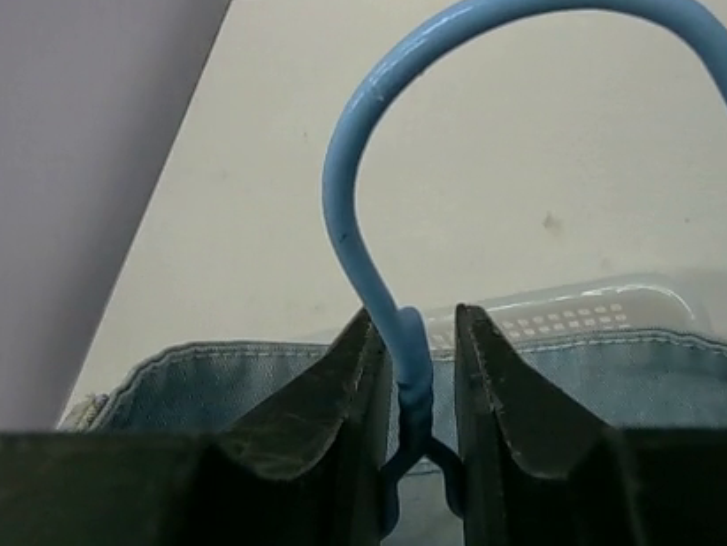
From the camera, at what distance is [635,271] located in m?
0.53

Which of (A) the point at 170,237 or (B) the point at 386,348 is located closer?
(B) the point at 386,348

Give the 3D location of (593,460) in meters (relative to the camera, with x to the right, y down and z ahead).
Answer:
(0.011, 0.009, 0.032)

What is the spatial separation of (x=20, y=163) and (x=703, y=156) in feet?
2.20

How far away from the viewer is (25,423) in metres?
0.81

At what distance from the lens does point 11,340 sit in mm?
778

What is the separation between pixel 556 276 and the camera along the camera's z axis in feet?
1.84

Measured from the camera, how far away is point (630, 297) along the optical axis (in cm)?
52.0

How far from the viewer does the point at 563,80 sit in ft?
2.02

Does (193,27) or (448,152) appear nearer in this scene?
(448,152)

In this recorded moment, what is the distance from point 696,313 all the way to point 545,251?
129 millimetres

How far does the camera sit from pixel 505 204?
23.76 inches

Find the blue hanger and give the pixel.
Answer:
(349, 133)

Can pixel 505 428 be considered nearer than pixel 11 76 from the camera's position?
Yes

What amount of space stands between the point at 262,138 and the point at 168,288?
193mm

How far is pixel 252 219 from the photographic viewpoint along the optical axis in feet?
2.45

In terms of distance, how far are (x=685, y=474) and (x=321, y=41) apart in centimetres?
81.0

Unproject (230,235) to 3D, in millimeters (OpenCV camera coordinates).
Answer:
(-139, -41, 755)
